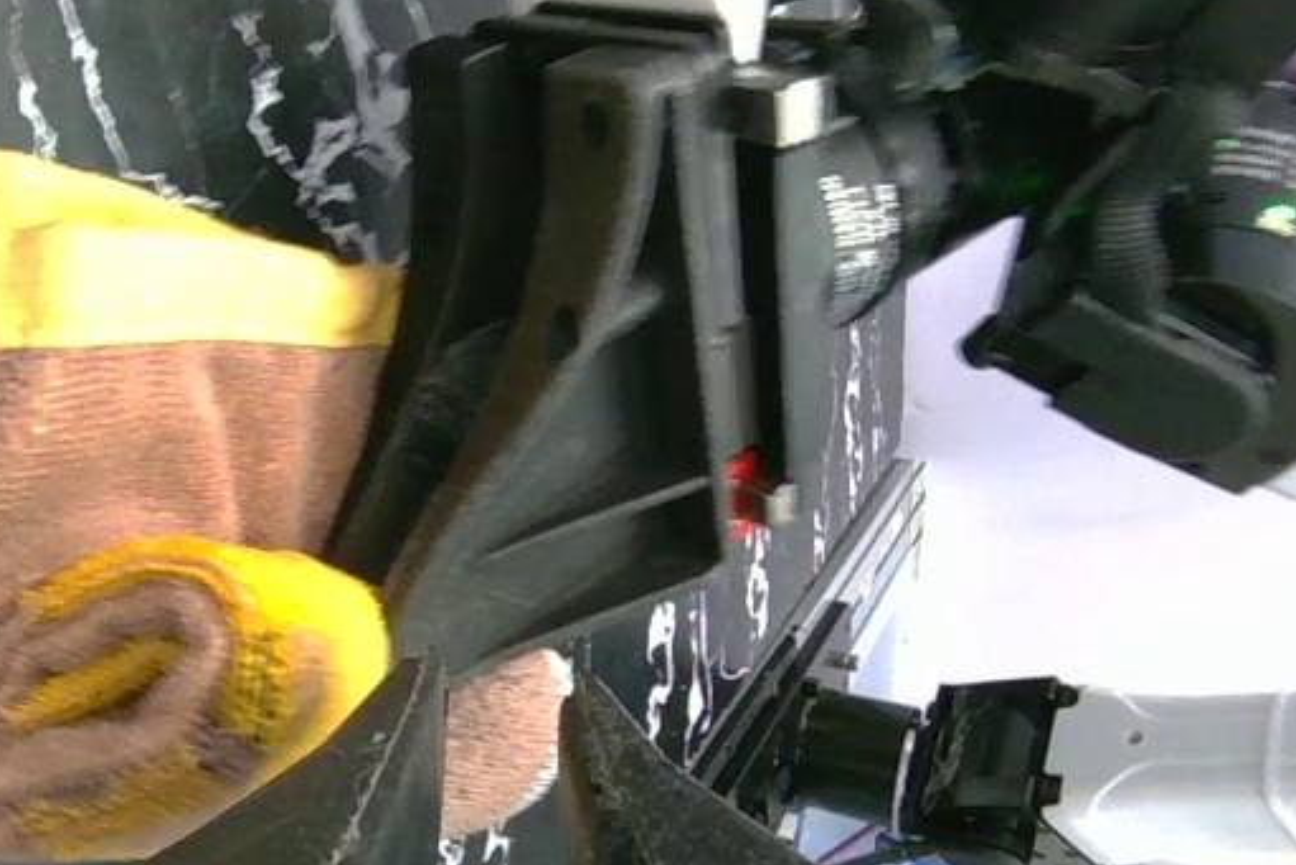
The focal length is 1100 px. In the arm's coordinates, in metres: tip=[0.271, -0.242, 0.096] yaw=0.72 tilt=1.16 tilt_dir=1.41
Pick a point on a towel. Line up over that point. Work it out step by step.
Towel: at (123, 650)
Going straight down, the gripper lands at: (97, 606)
Offset right in the picture ≈ -0.022 m, ignoring height (the point only appears right of the landing spot because of the viewpoint)
Offset up in the picture ≈ 0.005 m, ignoring height (the point only appears below the landing spot because of the viewpoint)
Picture right, in the arm's axes = (cos(yaw), sin(yaw)) = (cos(0.72), sin(0.72)) = (0.752, 0.659)
Picture up, in the arm's axes = (-sin(yaw), cos(yaw)) = (-0.659, 0.752)
Move = offset right · picture right + offset up · picture up = -0.022 · (0.752, 0.659) + 0.005 · (-0.659, 0.752) = (-0.020, -0.011) m
New position = tip + move = (0.271, -0.242) + (-0.020, -0.011) = (0.251, -0.253) m
Length of the move = √((-0.020)² + (-0.011)²) = 0.023 m
Lined up already (within 0.02 m)? 0.023 ≥ 0.02, so no
